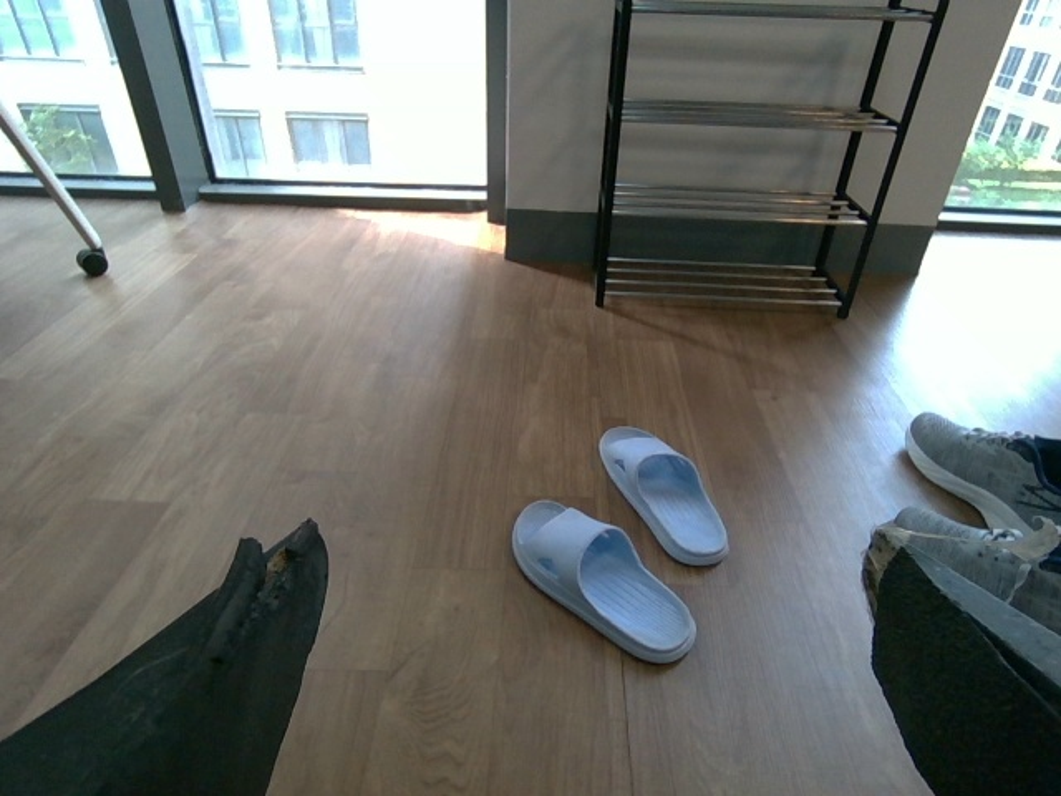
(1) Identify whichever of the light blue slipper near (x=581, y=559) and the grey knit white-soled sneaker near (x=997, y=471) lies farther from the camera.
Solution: The grey knit white-soled sneaker lies farther out.
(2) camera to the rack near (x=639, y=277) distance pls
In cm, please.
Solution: Maybe 141.7 centimetres.
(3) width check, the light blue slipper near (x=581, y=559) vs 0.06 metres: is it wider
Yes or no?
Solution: Yes.
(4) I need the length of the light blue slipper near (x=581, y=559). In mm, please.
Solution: I'd put the light blue slipper near (x=581, y=559) at 234 millimetres.
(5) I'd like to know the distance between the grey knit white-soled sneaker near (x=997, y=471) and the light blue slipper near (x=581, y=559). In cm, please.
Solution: Straight line: 54.8 centimetres.
